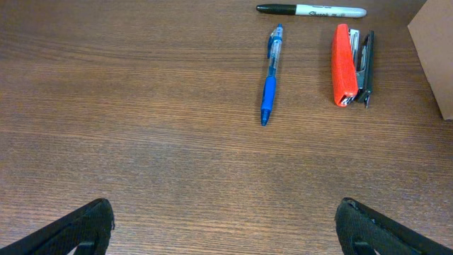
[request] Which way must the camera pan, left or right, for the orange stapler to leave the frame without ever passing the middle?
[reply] left
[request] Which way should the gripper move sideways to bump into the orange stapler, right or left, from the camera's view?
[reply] right
